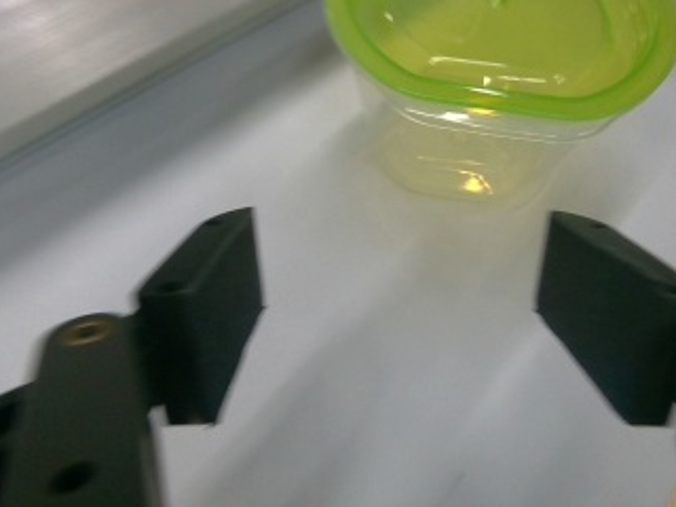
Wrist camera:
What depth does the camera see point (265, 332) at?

It's 150 millimetres away.

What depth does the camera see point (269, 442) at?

It's 133 millimetres away.

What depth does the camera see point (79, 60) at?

It's 195 millimetres away.

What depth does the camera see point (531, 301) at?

It's 153 millimetres away.

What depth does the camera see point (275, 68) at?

It's 214 millimetres away.

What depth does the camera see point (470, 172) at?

It's 182 millimetres away.

